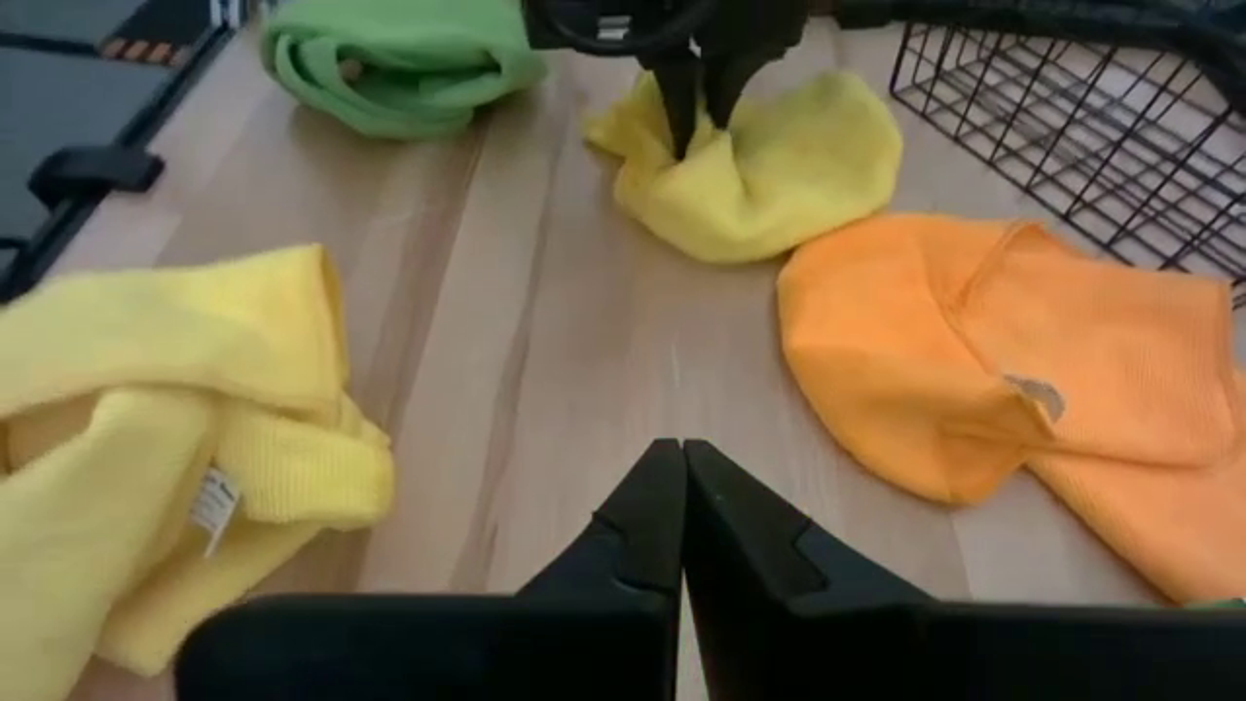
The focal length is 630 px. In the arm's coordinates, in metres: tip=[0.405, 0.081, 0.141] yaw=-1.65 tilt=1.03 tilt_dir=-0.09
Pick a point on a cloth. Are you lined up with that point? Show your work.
Cloth: pixel (176, 367)
Going straight down, the gripper lands at: (644, 657)
Gap right in the image ≈ -0.137 m
Gap up in the image ≈ 0.052 m
Image right, in the arm's axes = (cos(yaw), sin(yaw)) = (cos(-1.65), sin(-1.65)) = (-0.079, -0.997)
Image up, in the arm's axes = (-sin(yaw), cos(yaw)) = (0.997, -0.079)
Move = gap right × image right + gap up × image up = -0.137 × (-0.079, -0.997) + 0.052 × (0.997, -0.079) = (0.063, 0.132) m
Target = tip + move = (0.405, 0.081) + (0.063, 0.132) = (0.468, 0.213) m
Length of the move = √(0.063² + 0.132²) = 0.146 m
Lined up (within 0.02 m)? 0.146 ≥ 0.02, so no
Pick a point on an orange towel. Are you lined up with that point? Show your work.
Orange towel: pixel (997, 353)
Going straight down, the gripper lands at: (644, 657)
Gap right in the image ≈ 0.164 m
Gap up in the image ≈ 0.128 m
Image right, in the arm's axes = (cos(yaw), sin(yaw)) = (cos(-1.65), sin(-1.65)) = (-0.079, -0.997)
Image up, in the arm's axes = (-sin(yaw), cos(yaw)) = (0.997, -0.079)
Move = gap right × image right + gap up × image up = 0.164 × (-0.079, -0.997) + 0.128 × (0.997, -0.079) = (0.115, -0.174) m
Target = tip + move = (0.405, 0.081) + (0.115, -0.174) = (0.520, -0.093) m
Length of the move = √(0.115² + (-0.174)²) = 0.209 m
Lined up (within 0.02 m)? 0.209 ≥ 0.02, so no
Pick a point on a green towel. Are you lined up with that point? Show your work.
Green towel: pixel (442, 55)
Going straight down, the gripper lands at: (644, 657)
Gap right in the image ≈ -0.107 m
Gap up in the image ≈ 0.274 m
Image right, in the arm's axes = (cos(yaw), sin(yaw)) = (cos(-1.65), sin(-1.65)) = (-0.079, -0.997)
Image up, in the arm's axes = (-sin(yaw), cos(yaw)) = (0.997, -0.079)
Move = gap right × image right + gap up × image up = -0.107 × (-0.079, -0.997) + 0.274 × (0.997, -0.079) = (0.282, 0.085) m
Target = tip + move = (0.405, 0.081) + (0.282, 0.085) = (0.687, 0.166) m
Length of the move = √(0.282² + 0.085²) = 0.295 m
Lined up (within 0.02 m)? 0.295 ≥ 0.02, so no
